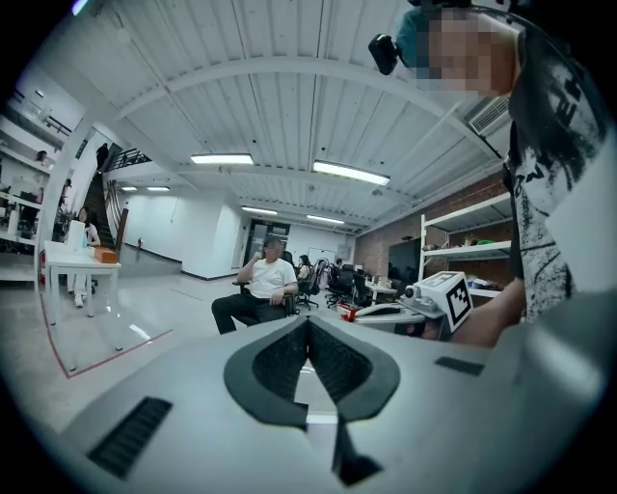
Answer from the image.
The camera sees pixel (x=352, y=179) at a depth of 2.84 meters.
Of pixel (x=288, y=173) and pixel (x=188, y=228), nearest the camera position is pixel (x=288, y=173).
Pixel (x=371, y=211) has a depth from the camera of 4.29 meters.
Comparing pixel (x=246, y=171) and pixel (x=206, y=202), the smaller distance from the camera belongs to pixel (x=246, y=171).
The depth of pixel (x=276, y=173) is 2.81 meters.
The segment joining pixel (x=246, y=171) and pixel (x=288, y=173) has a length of 0.92 meters.
